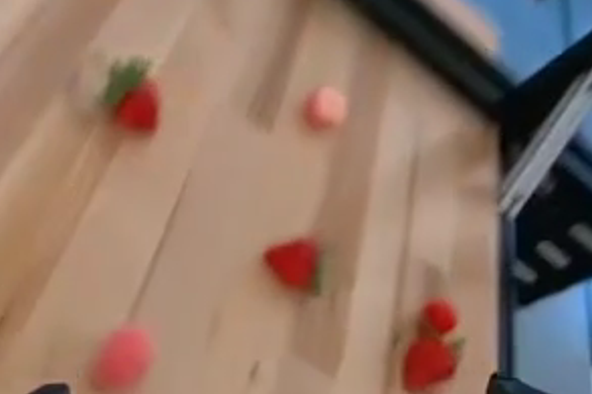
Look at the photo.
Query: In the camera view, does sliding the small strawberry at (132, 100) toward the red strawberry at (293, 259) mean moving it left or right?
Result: right
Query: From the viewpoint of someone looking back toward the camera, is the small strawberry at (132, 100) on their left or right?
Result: right
